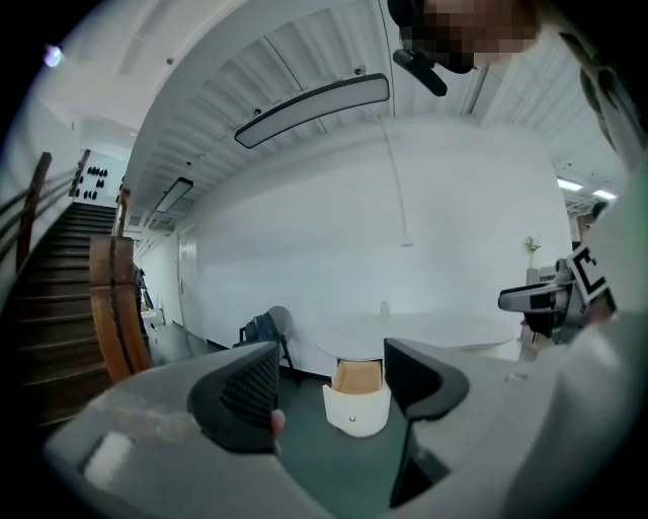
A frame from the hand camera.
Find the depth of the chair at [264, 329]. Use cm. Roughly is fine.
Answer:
about 135 cm
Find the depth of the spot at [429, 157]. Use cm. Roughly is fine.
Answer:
about 101 cm
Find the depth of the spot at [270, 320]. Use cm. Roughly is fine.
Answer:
about 142 cm
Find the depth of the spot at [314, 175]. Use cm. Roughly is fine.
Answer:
about 137 cm
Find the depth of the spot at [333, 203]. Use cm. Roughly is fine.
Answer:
about 130 cm
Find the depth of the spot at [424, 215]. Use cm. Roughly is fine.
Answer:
about 104 cm
